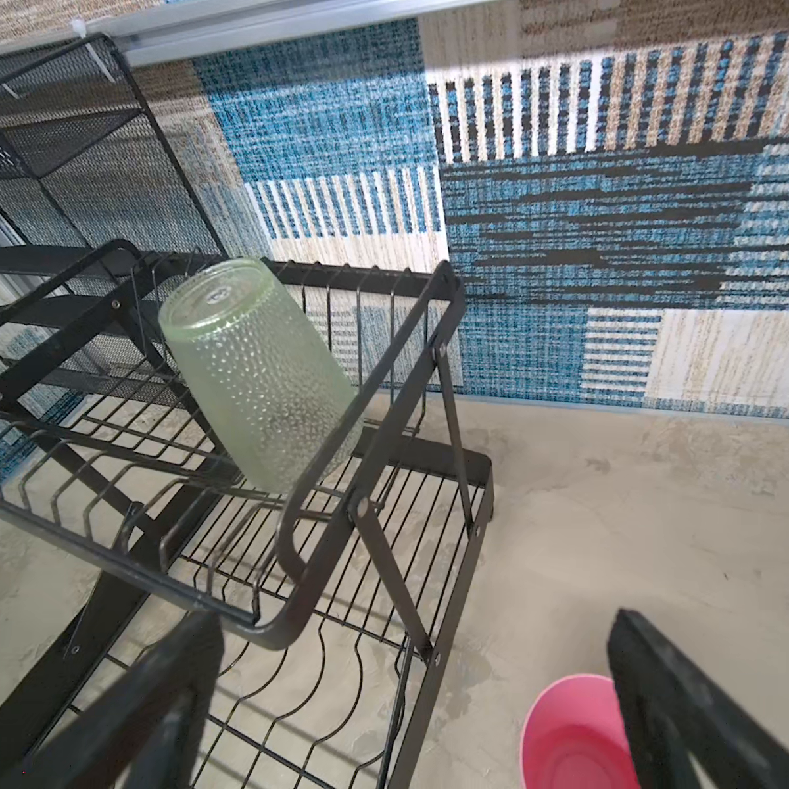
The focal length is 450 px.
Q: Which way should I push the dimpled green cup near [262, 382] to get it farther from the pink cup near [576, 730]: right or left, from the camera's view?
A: left
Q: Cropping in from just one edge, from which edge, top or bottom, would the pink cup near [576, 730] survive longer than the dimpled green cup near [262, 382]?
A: top
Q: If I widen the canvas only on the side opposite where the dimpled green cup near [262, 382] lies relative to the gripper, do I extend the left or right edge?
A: right
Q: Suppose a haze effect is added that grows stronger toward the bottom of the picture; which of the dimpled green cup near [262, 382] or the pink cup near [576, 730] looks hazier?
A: the pink cup
